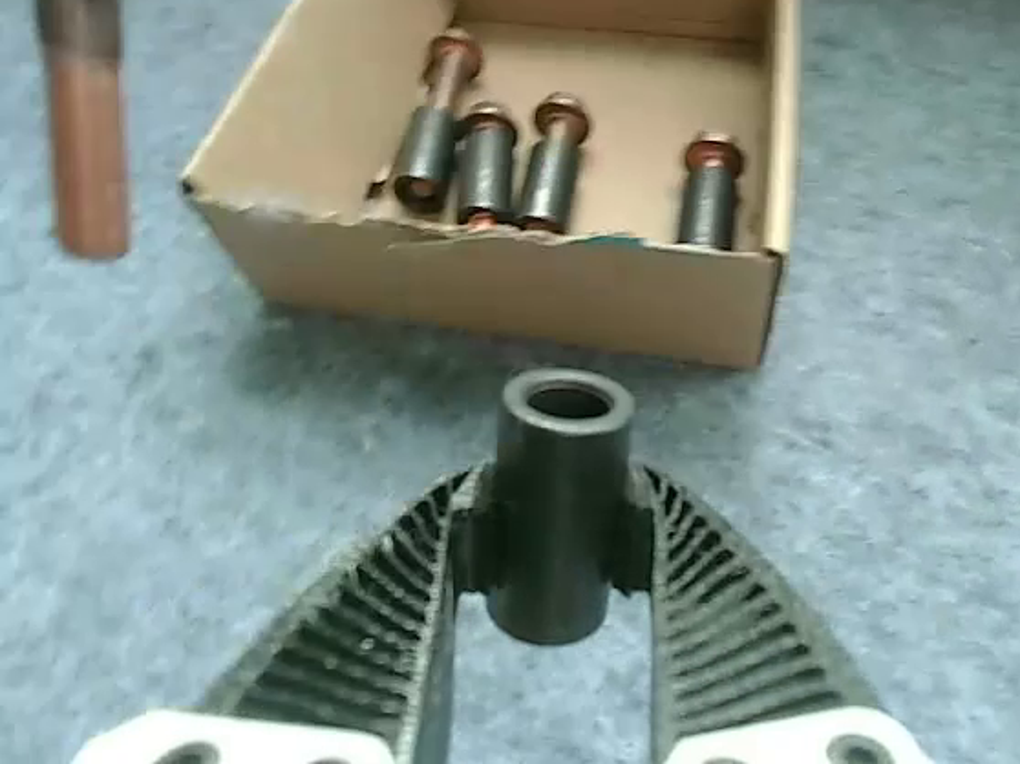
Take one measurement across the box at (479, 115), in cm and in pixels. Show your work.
Actual span: about 15.3 cm
Endpoints: (234, 91), (796, 146)
Span in pixels = sqrt((796 - 234)^2 + (146 - 91)^2) = 565 px
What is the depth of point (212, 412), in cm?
22.9
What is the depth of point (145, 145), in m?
0.297
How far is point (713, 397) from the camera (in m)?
0.226
